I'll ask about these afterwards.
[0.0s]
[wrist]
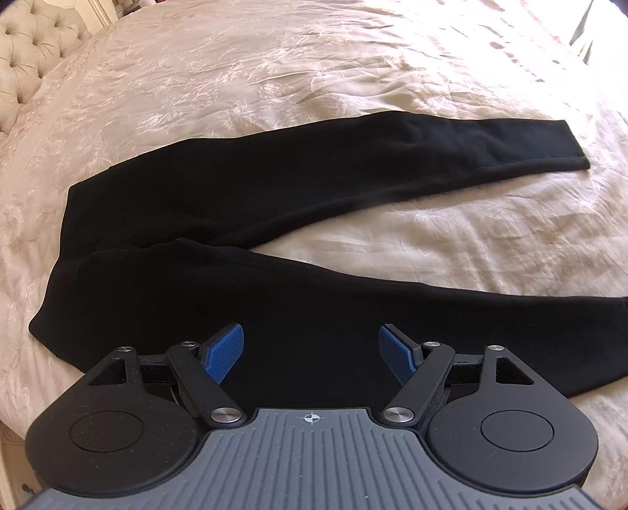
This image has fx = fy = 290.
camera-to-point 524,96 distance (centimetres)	33.6
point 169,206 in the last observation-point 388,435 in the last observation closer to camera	point 388,435 in the last observation
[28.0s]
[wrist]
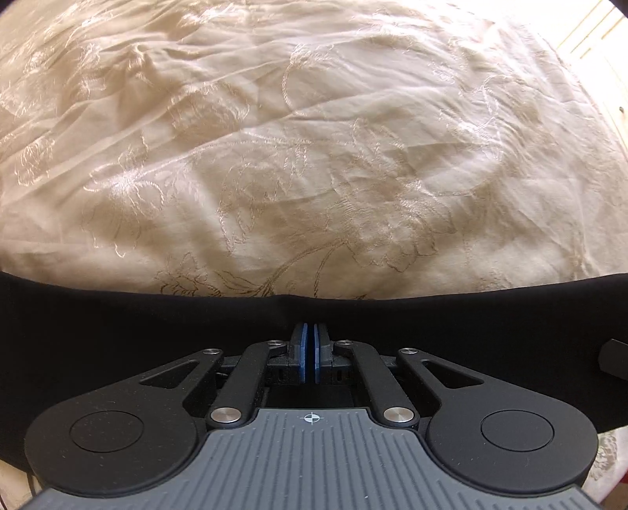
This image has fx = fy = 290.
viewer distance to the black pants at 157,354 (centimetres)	13.6
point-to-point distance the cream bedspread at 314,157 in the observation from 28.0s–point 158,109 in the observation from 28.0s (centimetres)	11.9
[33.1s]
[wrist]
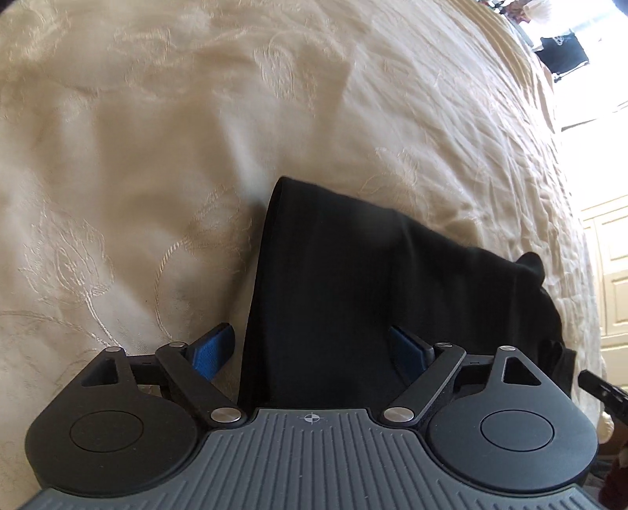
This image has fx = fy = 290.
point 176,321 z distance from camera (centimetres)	12.4
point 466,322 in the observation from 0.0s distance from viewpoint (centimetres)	21.4
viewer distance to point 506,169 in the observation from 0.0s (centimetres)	28.6
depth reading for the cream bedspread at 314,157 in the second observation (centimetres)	16.6
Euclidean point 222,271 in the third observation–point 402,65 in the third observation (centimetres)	29.0
